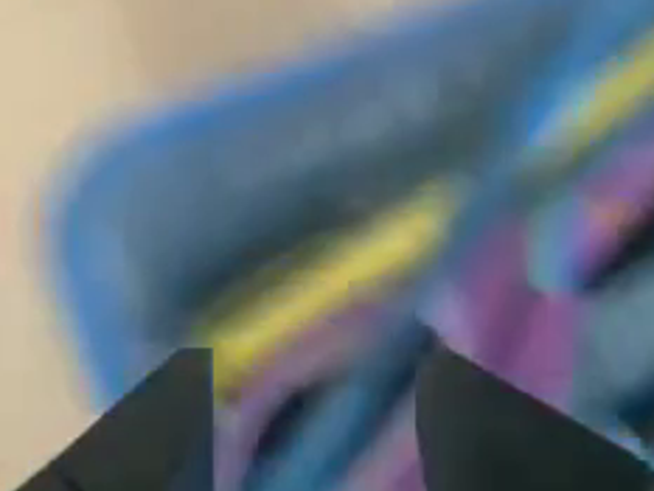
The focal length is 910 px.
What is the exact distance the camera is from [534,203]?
0.214 metres

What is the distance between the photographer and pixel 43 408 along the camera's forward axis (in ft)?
0.686

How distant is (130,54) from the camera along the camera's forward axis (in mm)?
207

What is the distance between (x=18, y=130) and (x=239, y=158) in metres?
0.053

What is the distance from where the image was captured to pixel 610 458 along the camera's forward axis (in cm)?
7.8

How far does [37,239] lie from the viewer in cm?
20.7

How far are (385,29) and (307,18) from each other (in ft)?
0.060

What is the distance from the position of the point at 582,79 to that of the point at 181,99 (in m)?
0.093

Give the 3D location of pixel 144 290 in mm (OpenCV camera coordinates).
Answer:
(-44, 11, 210)

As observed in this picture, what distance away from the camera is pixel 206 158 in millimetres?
210

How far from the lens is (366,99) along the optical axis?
21.3cm

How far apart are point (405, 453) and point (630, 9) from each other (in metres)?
0.113

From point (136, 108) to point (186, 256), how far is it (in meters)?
0.037

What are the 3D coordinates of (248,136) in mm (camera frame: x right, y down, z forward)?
(-19, -26, 211)

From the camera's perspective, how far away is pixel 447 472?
3.67 inches

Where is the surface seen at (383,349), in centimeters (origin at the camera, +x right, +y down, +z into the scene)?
(1.2, 2.3, 20.7)

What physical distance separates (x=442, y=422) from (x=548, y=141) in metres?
0.135

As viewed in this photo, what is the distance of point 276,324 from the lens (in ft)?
0.673
